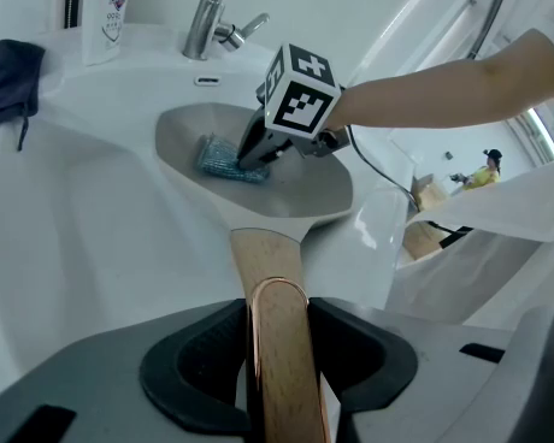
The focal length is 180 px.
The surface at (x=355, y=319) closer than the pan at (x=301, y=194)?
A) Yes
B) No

A

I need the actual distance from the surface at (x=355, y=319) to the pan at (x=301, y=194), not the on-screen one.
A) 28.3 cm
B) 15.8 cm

A

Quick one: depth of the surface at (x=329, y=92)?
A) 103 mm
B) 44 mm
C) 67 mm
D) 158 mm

D

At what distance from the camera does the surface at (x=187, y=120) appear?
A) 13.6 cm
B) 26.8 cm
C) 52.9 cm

B

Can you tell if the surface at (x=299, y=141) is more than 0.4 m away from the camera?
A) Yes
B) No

B

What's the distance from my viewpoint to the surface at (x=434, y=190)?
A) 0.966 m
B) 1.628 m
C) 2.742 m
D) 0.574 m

B

